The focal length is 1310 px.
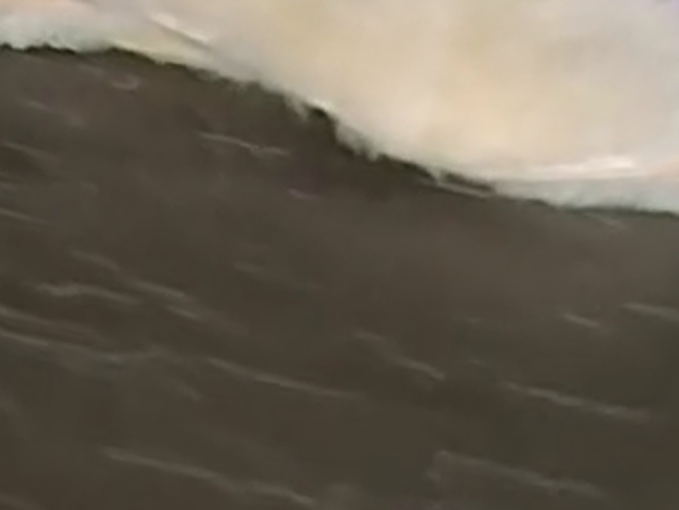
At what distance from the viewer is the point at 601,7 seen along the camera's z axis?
490 mm

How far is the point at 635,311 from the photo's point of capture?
0.47 metres

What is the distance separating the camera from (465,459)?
16.49 inches

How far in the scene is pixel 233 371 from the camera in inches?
16.85

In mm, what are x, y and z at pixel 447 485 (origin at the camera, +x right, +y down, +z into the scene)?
(32, 70, 410)

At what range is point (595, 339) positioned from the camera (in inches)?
18.11

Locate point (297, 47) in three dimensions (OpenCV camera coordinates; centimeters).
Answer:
(-1.6, -7.7, 48.2)

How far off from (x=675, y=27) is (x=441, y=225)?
0.11 m

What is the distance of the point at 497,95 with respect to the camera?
1.577 feet

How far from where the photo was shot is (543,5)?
49.3 cm

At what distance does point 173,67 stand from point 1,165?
0.09m

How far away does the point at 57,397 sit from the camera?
40.6 centimetres

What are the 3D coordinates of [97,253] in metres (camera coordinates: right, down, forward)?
(-0.085, -0.001, 0.452)

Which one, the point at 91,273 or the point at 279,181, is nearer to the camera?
the point at 91,273

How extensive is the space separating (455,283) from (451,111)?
6.2 cm

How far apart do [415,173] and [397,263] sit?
38 millimetres

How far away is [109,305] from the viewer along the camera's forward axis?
43.6cm

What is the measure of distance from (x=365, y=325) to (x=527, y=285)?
0.204 feet
